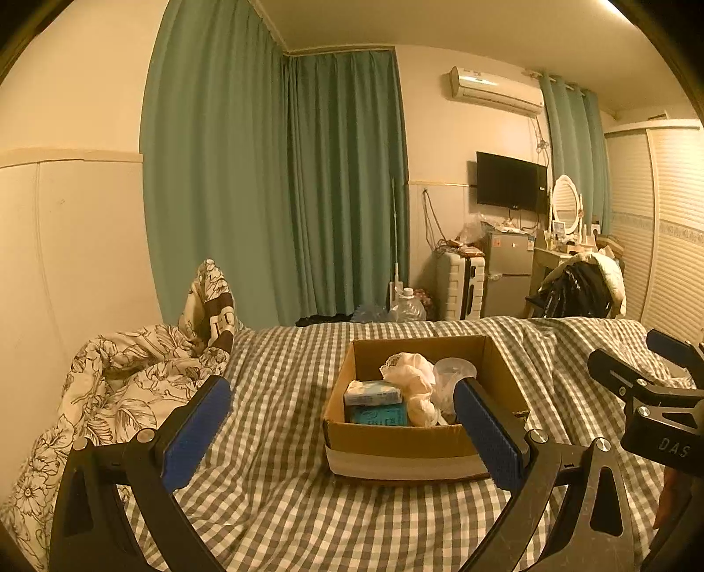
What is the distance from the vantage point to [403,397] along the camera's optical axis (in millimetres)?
313

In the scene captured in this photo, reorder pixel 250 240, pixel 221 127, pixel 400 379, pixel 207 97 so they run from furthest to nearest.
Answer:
pixel 250 240 → pixel 221 127 → pixel 207 97 → pixel 400 379

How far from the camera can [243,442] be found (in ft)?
1.098

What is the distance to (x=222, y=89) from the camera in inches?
33.07

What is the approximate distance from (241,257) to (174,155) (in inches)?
23.31

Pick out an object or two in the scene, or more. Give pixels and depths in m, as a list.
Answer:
- open cardboard box (396, 445): 0.233 m
- teal packet (381, 415): 0.315 m
- pale tissue pack (373, 392): 0.320 m
- crumpled white cloth (413, 387): 0.307 m

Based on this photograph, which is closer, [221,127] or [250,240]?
[221,127]

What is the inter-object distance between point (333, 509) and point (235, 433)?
183 mm

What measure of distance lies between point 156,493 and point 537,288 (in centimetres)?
225.7

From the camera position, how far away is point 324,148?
6.309 feet

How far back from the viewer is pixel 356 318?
1863mm

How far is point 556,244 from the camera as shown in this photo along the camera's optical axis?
168.6 centimetres

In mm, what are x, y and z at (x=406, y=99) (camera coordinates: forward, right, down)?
(1713, 528, -1652)

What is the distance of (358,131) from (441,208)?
90.0 centimetres

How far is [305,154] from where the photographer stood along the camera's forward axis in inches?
76.66

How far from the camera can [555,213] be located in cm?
171.3

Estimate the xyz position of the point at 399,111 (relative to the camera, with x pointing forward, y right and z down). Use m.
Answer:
(1.743, 0.460, -1.514)

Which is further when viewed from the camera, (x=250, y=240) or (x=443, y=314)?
(x=443, y=314)
